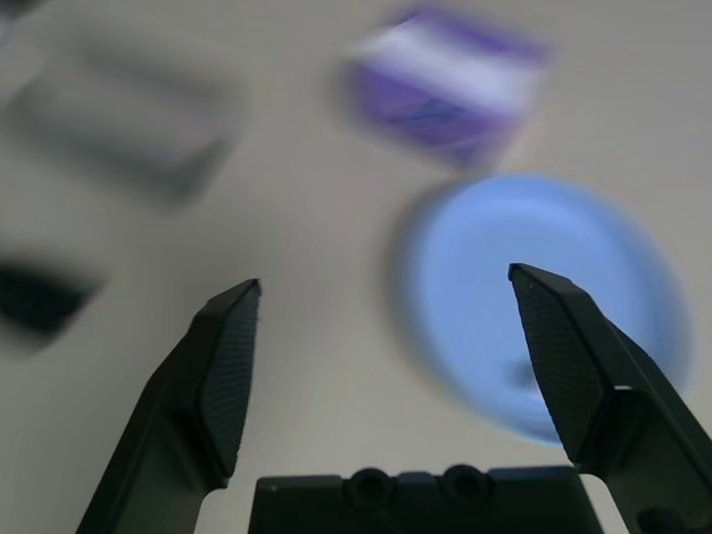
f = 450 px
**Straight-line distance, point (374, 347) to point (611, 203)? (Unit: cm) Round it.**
23

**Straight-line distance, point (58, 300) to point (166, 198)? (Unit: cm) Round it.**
10

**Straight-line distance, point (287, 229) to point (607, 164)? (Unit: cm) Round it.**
28

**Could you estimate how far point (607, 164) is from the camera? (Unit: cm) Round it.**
39

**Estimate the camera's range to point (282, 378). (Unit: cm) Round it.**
30

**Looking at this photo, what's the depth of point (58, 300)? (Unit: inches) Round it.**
12

